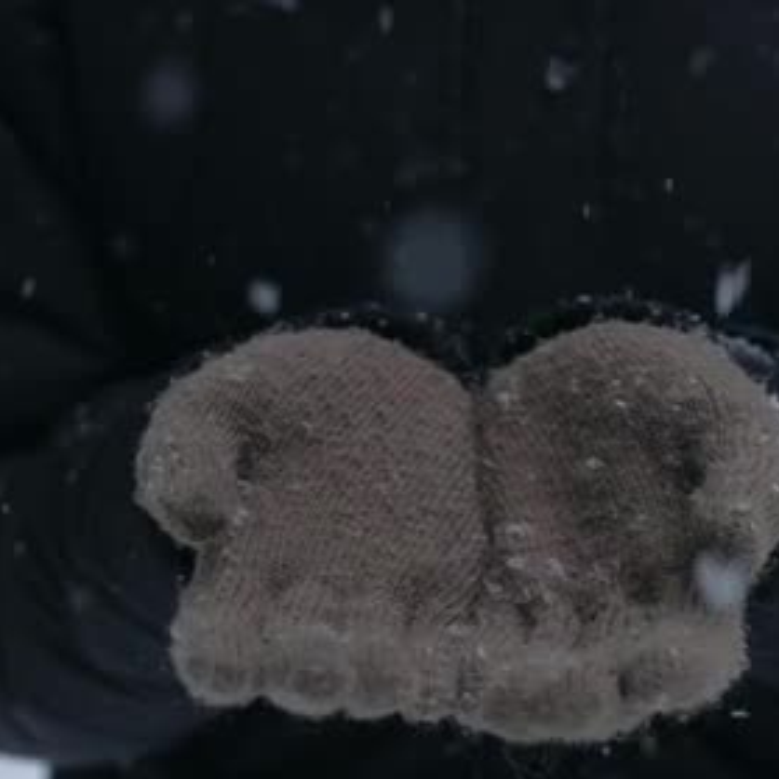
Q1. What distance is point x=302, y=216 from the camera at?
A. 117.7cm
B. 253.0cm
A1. A.

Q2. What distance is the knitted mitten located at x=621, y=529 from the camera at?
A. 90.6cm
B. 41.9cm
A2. A.

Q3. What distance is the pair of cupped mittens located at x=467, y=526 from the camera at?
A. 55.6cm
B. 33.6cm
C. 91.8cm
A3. C.

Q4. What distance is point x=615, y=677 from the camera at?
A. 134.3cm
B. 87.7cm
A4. B.

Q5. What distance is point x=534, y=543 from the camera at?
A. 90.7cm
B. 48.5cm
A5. A.

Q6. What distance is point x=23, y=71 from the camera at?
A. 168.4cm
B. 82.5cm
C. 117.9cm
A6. C.

